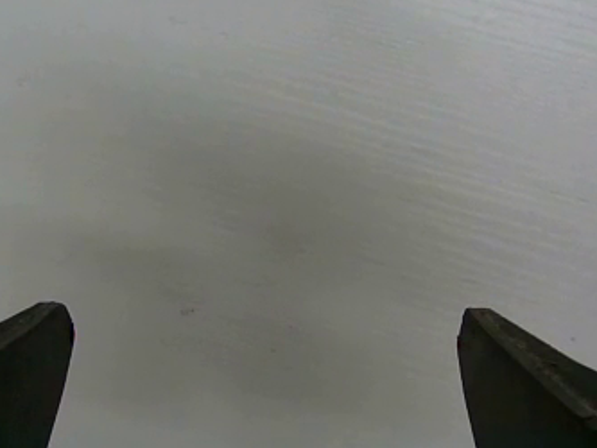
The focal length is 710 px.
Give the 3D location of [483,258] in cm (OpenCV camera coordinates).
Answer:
(6.9, 1.3, 26.5)

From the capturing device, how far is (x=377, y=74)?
0.812 ft

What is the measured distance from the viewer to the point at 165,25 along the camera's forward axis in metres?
0.249

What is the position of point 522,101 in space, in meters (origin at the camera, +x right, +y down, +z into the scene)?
(0.078, -0.042, 0.246)

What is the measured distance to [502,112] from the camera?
248mm

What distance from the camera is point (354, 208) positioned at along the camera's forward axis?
0.263 metres

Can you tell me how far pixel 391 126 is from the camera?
253mm

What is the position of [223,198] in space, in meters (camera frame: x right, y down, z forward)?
(-0.029, -0.010, 0.267)

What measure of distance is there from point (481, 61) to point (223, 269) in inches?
4.82

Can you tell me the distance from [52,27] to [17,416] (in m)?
0.172

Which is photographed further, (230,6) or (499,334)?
(230,6)

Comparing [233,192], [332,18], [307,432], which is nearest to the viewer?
[332,18]

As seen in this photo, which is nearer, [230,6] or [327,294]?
[230,6]

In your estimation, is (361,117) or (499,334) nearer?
(499,334)

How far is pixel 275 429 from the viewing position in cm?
29.7

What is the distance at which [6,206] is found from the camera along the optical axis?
27.6cm

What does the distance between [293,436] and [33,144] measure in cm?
15.9

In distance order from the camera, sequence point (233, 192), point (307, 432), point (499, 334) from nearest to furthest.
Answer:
point (499, 334) < point (233, 192) < point (307, 432)

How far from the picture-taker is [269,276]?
27.5cm

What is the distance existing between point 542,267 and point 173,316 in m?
0.145

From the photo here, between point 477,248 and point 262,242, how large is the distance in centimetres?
8.1

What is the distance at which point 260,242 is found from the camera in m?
0.271

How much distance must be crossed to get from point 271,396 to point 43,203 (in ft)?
0.397
